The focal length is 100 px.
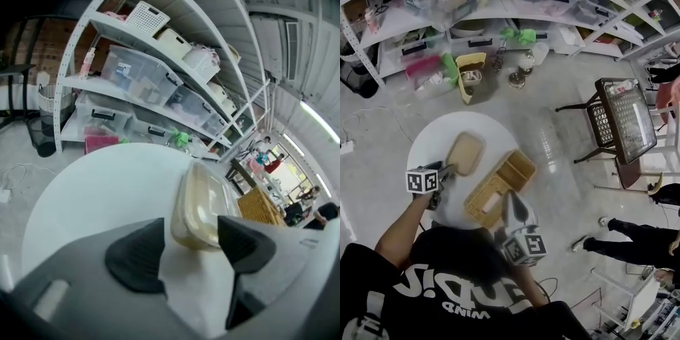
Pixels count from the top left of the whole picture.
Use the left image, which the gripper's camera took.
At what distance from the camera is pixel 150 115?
1196mm

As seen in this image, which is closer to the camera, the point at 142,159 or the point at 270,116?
the point at 142,159

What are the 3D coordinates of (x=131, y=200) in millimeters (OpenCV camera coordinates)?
(-55, 43, 138)

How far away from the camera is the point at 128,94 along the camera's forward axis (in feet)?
1.93

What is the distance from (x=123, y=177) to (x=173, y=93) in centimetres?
128.4

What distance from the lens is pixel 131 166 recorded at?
17.5 cm

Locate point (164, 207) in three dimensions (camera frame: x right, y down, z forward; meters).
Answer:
(-0.010, 0.061, 0.159)

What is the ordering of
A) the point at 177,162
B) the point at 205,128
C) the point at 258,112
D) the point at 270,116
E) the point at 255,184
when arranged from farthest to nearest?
the point at 270,116
the point at 258,112
the point at 205,128
the point at 255,184
the point at 177,162

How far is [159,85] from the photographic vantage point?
1.941ft

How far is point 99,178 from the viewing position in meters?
0.13

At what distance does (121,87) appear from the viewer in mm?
584

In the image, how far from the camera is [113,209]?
117 mm

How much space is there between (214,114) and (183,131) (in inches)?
20.79

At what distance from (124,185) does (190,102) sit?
106.3cm

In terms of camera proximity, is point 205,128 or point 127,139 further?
point 205,128

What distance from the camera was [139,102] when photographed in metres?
0.63

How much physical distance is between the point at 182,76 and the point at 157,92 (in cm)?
50.5

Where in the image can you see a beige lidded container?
[200, 208]
